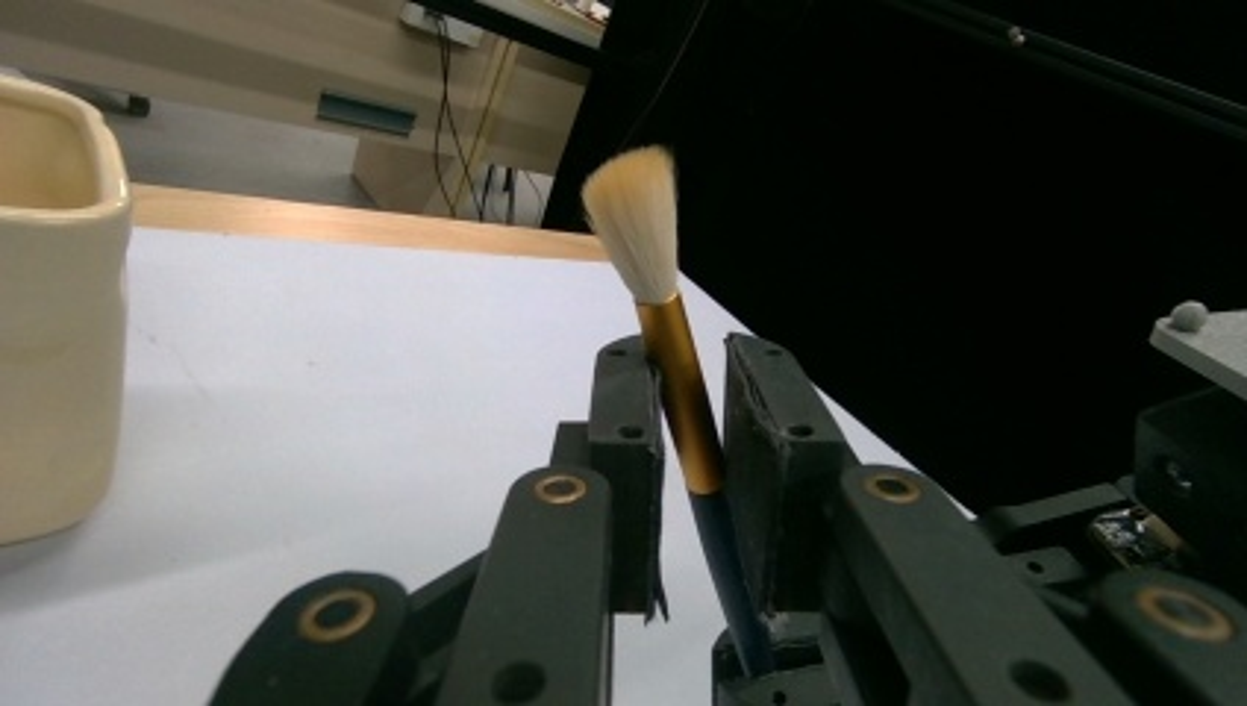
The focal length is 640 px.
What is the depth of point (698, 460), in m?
0.099
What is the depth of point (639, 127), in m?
1.423
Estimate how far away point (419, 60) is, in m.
1.374
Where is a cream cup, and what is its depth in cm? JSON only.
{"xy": [51, 310], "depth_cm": 14.6}
